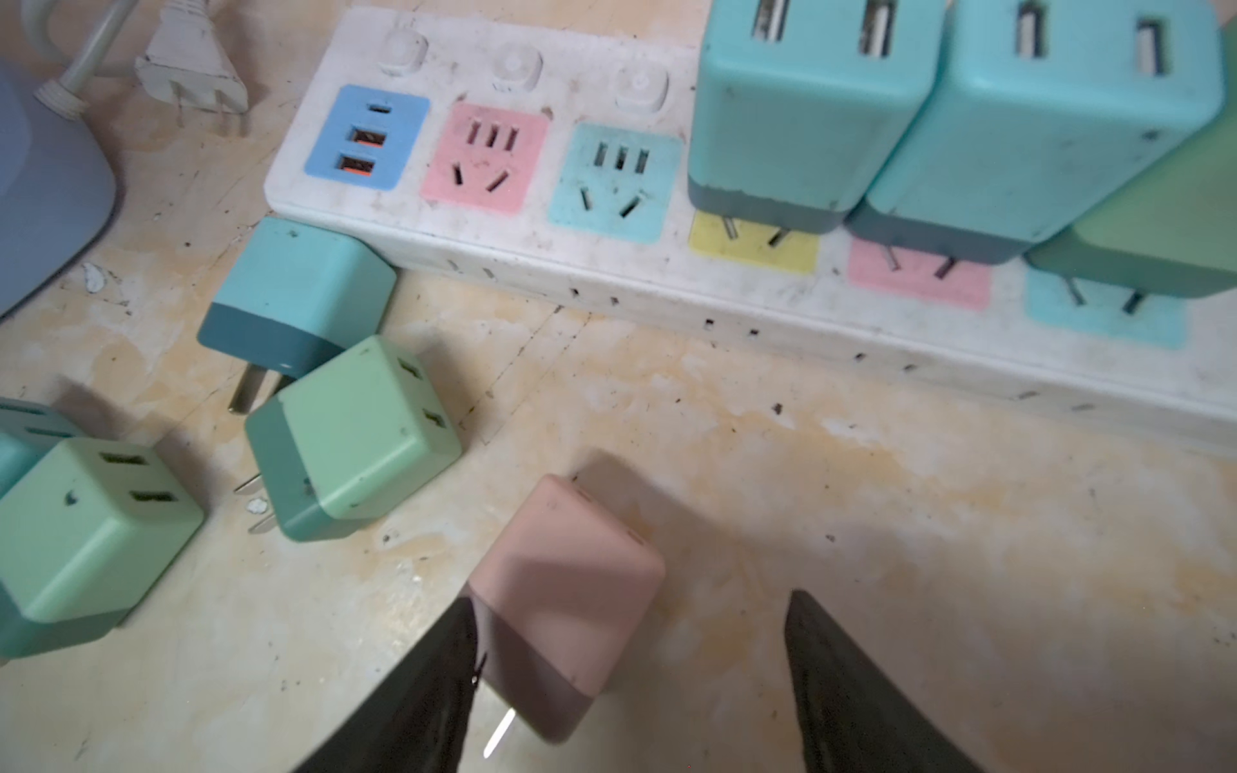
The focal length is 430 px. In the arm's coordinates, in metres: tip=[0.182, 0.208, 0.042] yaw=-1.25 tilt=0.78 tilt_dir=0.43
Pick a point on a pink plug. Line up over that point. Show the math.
Pink plug: at (565, 603)
Spot straight below the gripper: (628, 621)
Gap right in the picture ≈ -0.015 m
Gap up in the picture ≈ 0.003 m
Picture right, in the arm's axes = (cos(yaw), sin(yaw)) = (cos(-1.25), sin(-1.25)) = (0.315, -0.949)
Picture up, in the arm's axes = (-sin(yaw), cos(yaw)) = (0.949, 0.315)
Move = gap right * picture right + gap up * picture up = -0.015 * (0.315, -0.949) + 0.003 * (0.949, 0.315) = (-0.002, 0.015) m
Target = tip + move = (0.182, 0.208) + (-0.002, 0.015) = (0.180, 0.223) m
Distance to move = sqrt((-0.002)^2 + 0.015^2) = 0.015 m
Lined up before moving (within 0.02 m)? 0.015 < 0.02, so yes
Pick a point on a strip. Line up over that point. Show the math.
Strip: at (604, 268)
Spot straight below the gripper: (628, 621)
Gap right in the picture ≈ -0.007 m
Gap up in the picture ≈ 0.084 m
Picture right, in the arm's axes = (cos(yaw), sin(yaw)) = (cos(-1.25), sin(-1.25)) = (0.315, -0.949)
Picture up, in the arm's axes = (-sin(yaw), cos(yaw)) = (0.949, 0.315)
Move = gap right * picture right + gap up * picture up = -0.007 * (0.315, -0.949) + 0.084 * (0.949, 0.315) = (0.078, 0.033) m
Target = tip + move = (0.182, 0.208) + (0.078, 0.033) = (0.260, 0.241) m
Distance to move = sqrt(0.078^2 + 0.033^2) = 0.085 m
Lined up before moving (within 0.02 m)? 0.085 >= 0.02, so no
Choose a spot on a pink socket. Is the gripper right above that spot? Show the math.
Pink socket: at (484, 156)
Spot straight below the gripper: (628, 621)
Gap right in the picture ≈ -0.045 m
Gap up in the picture ≈ 0.121 m
Picture right, in the arm's axes = (cos(yaw), sin(yaw)) = (cos(-1.25), sin(-1.25)) = (0.315, -0.949)
Picture up, in the arm's axes = (-sin(yaw), cos(yaw)) = (0.949, 0.315)
Move = gap right * picture right + gap up * picture up = -0.045 * (0.315, -0.949) + 0.121 * (0.949, 0.315) = (0.101, 0.081) m
Target = tip + move = (0.182, 0.208) + (0.101, 0.081) = (0.283, 0.289) m
Distance to move = sqrt(0.101^2 + 0.081^2) = 0.129 m
Lined up (within 0.02 m)? 0.129 >= 0.02, so no
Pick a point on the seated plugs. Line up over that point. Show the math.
Seated plugs: at (939, 120)
Spot straight below the gripper: (628, 621)
Gap right in the picture ≈ 0.063 m
Gap up in the picture ≈ 0.088 m
Picture right, in the arm's axes = (cos(yaw), sin(yaw)) = (cos(-1.25), sin(-1.25)) = (0.315, -0.949)
Picture up, in the arm's axes = (-sin(yaw), cos(yaw)) = (0.949, 0.315)
Move = gap right * picture right + gap up * picture up = 0.063 * (0.315, -0.949) + 0.088 * (0.949, 0.315) = (0.103, -0.032) m
Target = tip + move = (0.182, 0.208) + (0.103, -0.032) = (0.285, 0.176) m
Distance to move = sqrt(0.103^2 + (-0.032)^2) = 0.108 m
Lined up before moving (within 0.02 m)? 0.108 >= 0.02, so no
